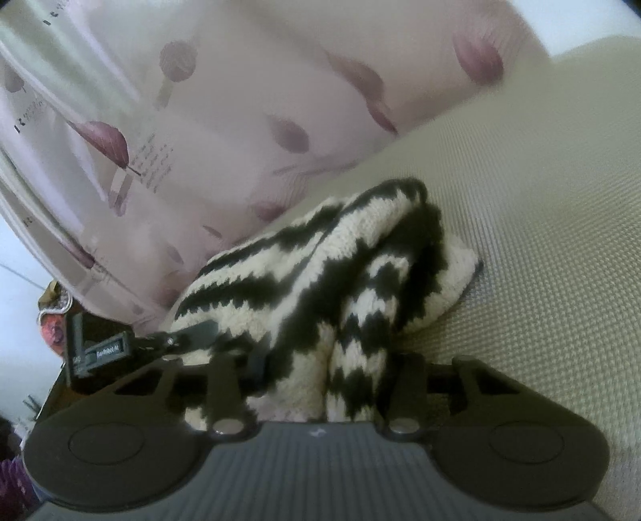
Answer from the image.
| farther object (pixel 167,187 | pixel 160,235) | Pixel 160,235. |
| point-to-point distance pixel 499,67–pixel 167,187 | 59.9 cm. |
| farther object (pixel 138,324 | pixel 544,245) | Pixel 138,324. |
| greater camera distance (pixel 419,81, pixel 163,298) | Pixel 163,298. |
| lens-to-pixel 499,67 distance | 26.0 cm. |
